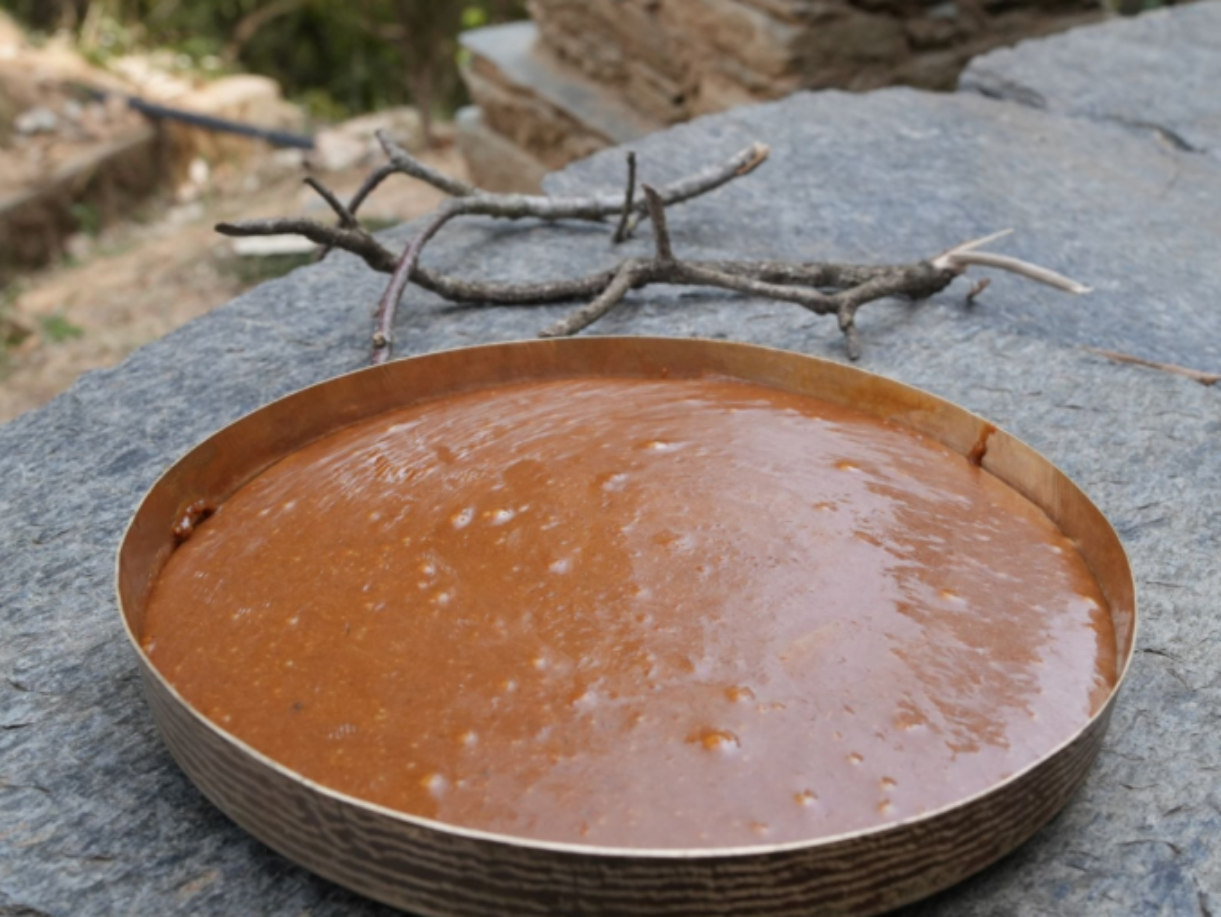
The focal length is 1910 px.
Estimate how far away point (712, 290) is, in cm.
79.3
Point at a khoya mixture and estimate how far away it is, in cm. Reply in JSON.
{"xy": [636, 617], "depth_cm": 54.2}
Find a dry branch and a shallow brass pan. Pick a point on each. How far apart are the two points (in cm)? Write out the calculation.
Dry branch: pixel (631, 272), depth ≈ 75.7 cm
Shallow brass pan: pixel (560, 869), depth ≈ 46.9 cm
Difference across the image ≈ 17.4 cm
Depth difference = 75.7 - 46.9 = 28.8 cm
Straight-line distance = √(difference across the image² + depth difference²) = √(17.4² + 28.8²) = 33.6 cm
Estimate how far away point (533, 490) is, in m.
0.59
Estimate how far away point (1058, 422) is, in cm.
70.7
